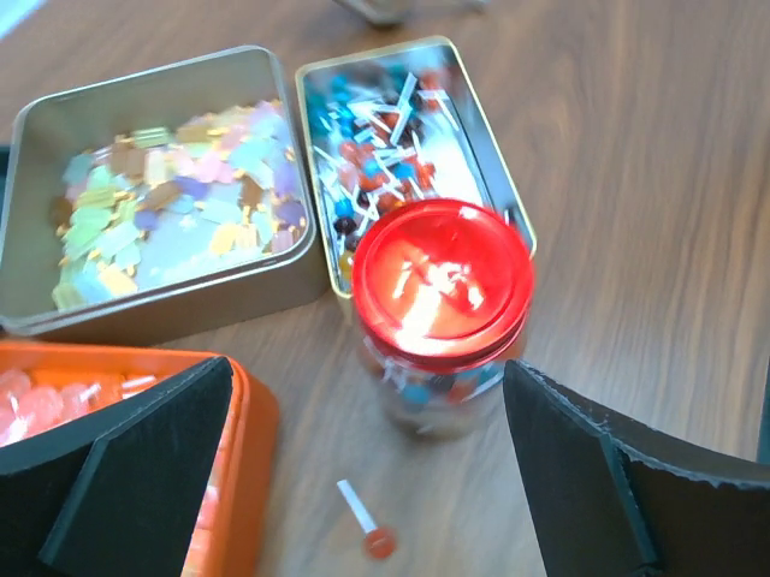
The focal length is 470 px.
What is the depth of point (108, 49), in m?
0.439
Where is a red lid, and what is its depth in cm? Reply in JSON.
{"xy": [442, 271], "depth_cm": 16.1}
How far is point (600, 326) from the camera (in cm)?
28.6
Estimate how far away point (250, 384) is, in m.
0.235
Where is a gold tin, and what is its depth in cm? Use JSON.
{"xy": [63, 125], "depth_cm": 34.7}
